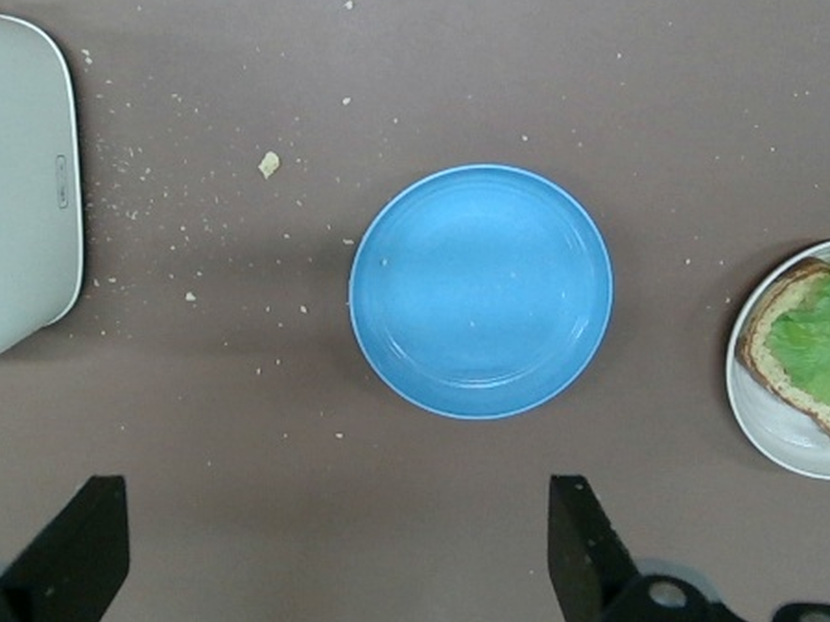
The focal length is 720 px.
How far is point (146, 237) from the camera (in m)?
0.550
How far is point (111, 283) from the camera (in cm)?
55.6
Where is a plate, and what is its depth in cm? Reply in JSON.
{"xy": [480, 294], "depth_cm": 55.5}
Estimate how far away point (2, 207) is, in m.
0.420
